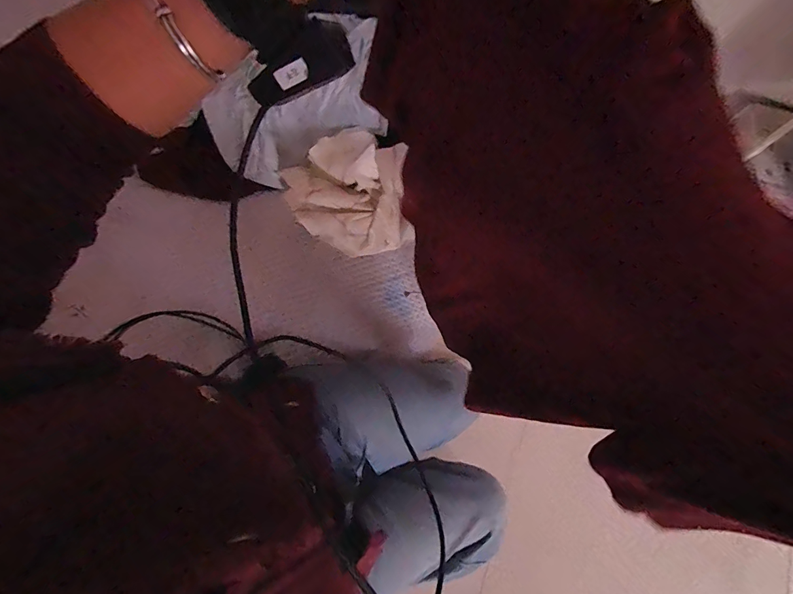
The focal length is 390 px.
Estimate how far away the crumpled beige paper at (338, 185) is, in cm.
64.9
